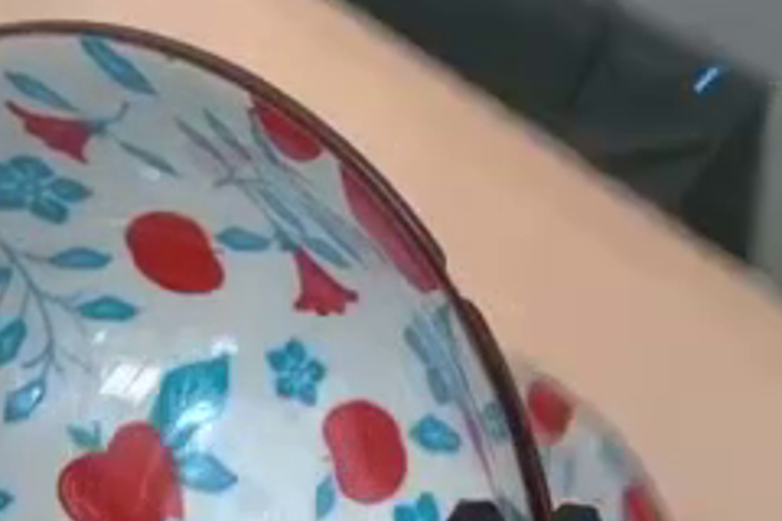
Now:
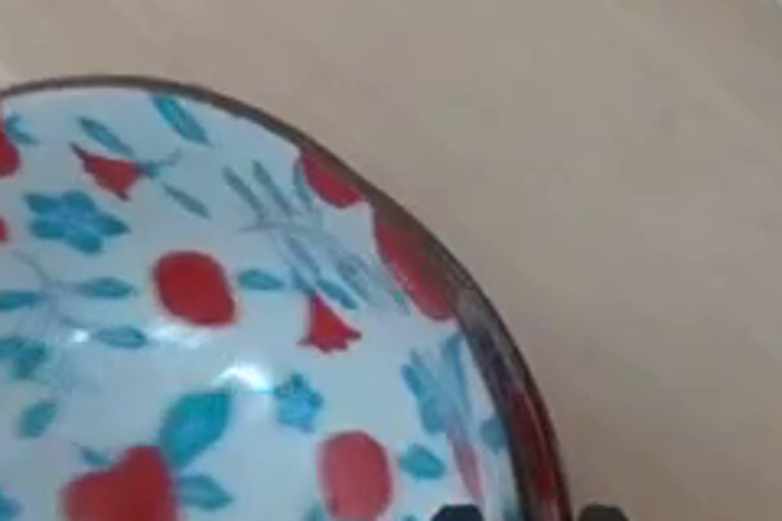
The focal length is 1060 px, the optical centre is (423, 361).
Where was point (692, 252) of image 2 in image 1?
[716, 451]
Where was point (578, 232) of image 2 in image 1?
[631, 443]
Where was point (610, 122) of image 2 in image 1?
[646, 366]
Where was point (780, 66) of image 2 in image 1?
[760, 321]
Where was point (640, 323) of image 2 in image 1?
[684, 505]
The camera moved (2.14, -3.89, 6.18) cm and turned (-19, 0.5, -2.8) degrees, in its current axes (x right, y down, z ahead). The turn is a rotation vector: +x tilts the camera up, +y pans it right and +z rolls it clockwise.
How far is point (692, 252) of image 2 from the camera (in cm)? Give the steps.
Same point in image 1: (716, 451)
Lens distortion: small
Without the rotation = (716, 451) rotated by (19, -0.5, 2.8) degrees = (717, 109)
Disparity in y = 109 - 252 = -143 px
Pixels from centre = 109 - 361 = -252 px
Depth = (focal length * move down - pixels from centre * move ahead) / disparity = (1060 * (-3.89) - (-252) * 6.18) / (-143) = (-4123.4 - (-1557.36)) / (-143) = -2566.04 / (-143) = 17.9 cm
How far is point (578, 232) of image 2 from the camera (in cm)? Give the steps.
Same point in image 1: (631, 443)
Lens distortion: small
Without the rotation = (631, 443) rotated by (19, -0.5, 2.8) degrees = (632, 96)
Disparity in y = 96 - 232 = -136 px
Pixels from centre = 96 - 361 = -265 px
Depth = (focal length * move down - pixels from centre * move ahead) / disparity = (1060 * (-3.89) - (-265) * 6.18) / (-136) = (-4123.4 - (-1637.7)) / (-136) = -2485.7 / (-136) = 18.3 cm
